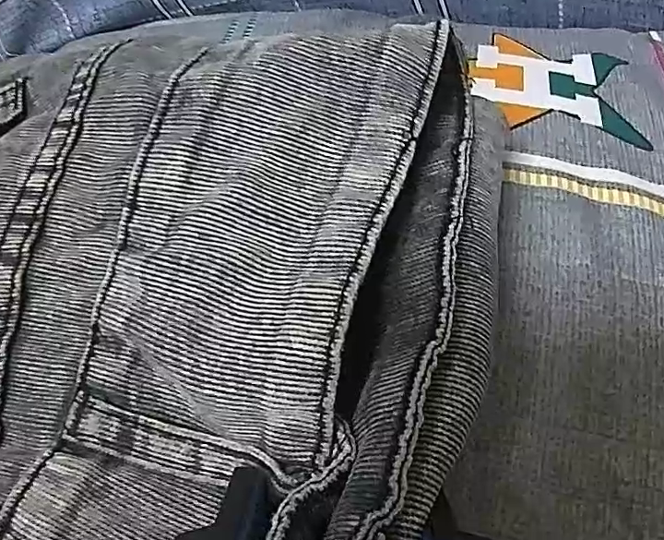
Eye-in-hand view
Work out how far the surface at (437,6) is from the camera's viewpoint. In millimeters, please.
306mm
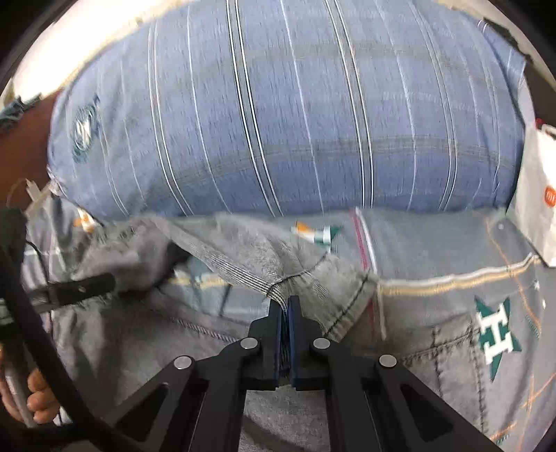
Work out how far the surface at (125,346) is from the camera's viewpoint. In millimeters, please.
191mm
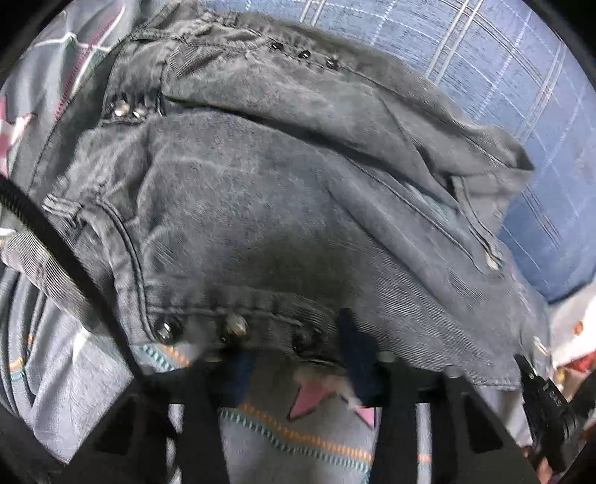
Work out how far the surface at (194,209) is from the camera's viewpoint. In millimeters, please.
100mm
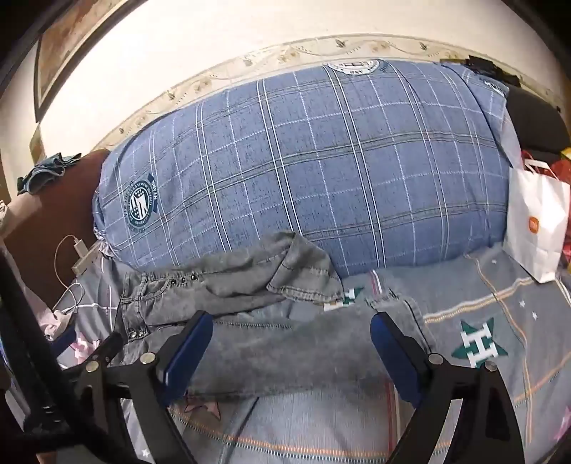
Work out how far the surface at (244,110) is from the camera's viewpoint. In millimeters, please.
391mm
